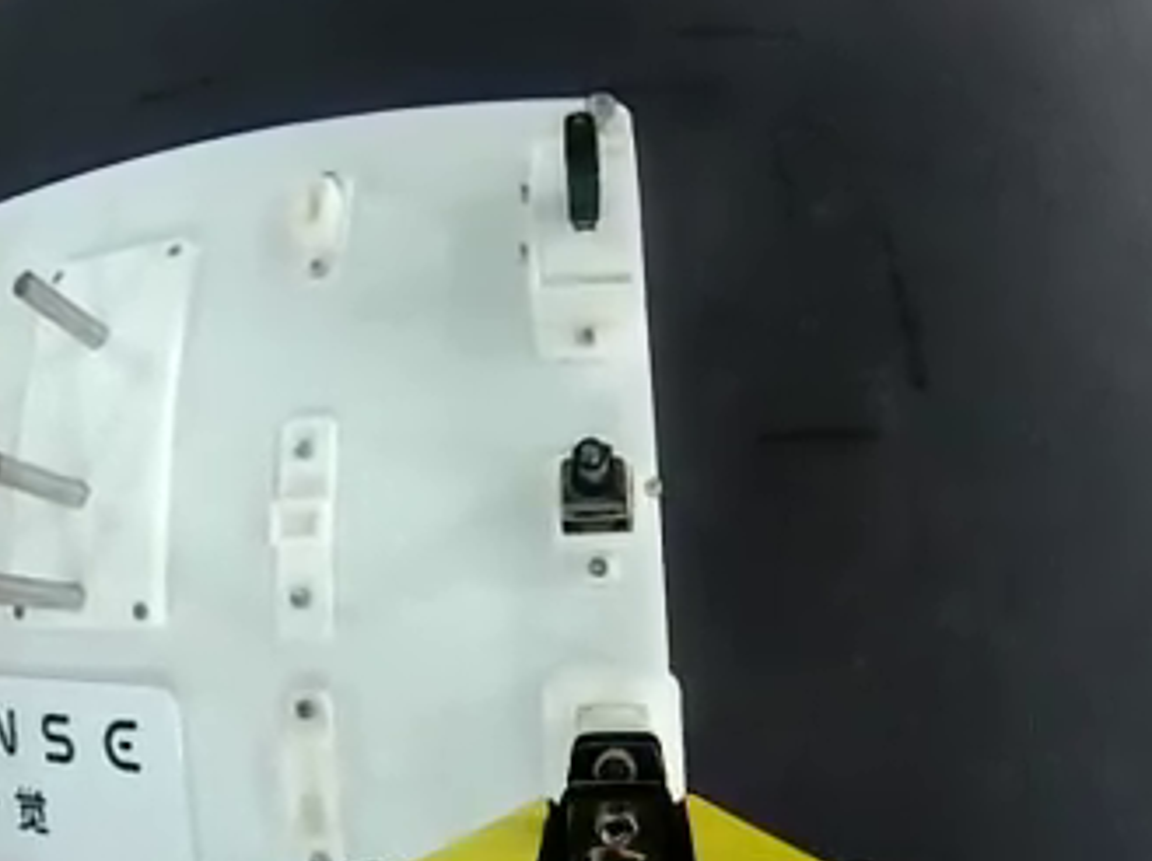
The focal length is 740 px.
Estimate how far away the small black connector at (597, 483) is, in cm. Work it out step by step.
Real size: about 2.2 cm
Edges: (597, 439), (597, 533)
Size in pixels = 533 - 439 = 94 px
Distance from the camera = focal length * real size / size in pixels = 740 * 2.2 / 94 = 17.3 cm
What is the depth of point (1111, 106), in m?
0.248
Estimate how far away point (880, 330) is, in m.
0.216
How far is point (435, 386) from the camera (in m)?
0.191
